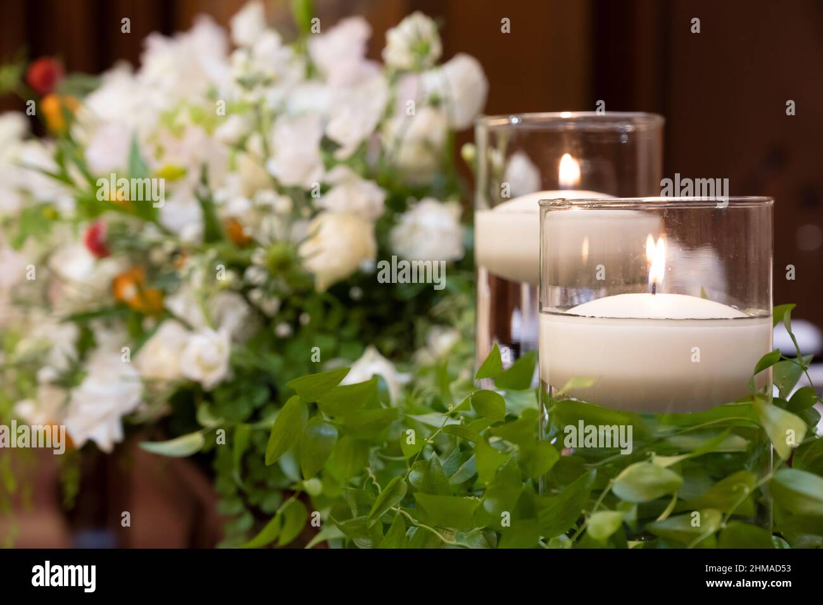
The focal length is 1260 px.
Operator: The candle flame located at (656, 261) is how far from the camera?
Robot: 53.4 cm
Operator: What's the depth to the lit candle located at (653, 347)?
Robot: 51.9 cm
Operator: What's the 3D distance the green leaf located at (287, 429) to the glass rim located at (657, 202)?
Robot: 18.1 cm
